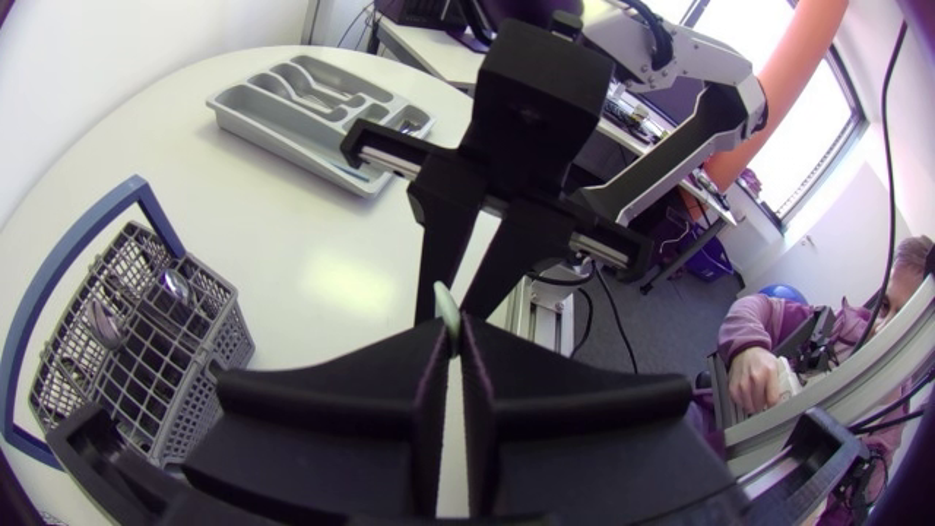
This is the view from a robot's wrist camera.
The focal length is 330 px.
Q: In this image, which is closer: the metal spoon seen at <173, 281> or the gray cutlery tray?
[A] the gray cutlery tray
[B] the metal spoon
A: B
